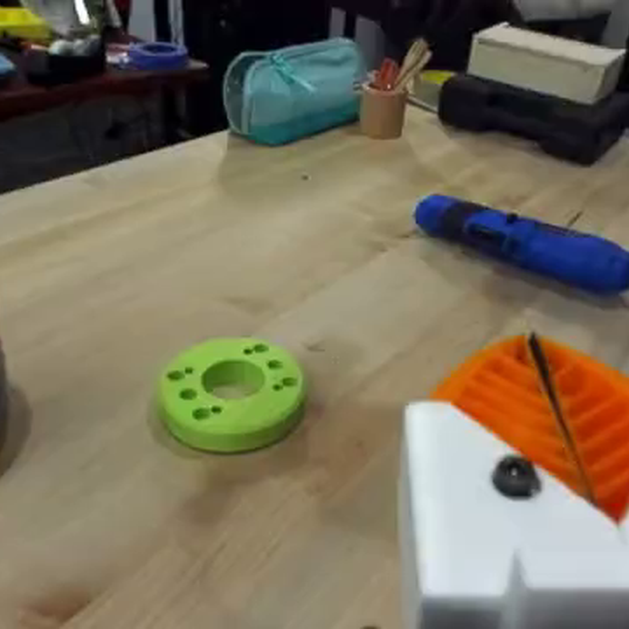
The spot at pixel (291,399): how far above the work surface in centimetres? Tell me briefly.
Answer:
It's 2.1 centimeters up.
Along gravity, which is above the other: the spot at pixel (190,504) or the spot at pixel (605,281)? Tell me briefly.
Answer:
The spot at pixel (605,281) is higher.
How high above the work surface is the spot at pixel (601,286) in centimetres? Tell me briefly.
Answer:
It's 1.8 centimeters up.
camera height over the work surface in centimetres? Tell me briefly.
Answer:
The camera is at 28.2 centimeters.
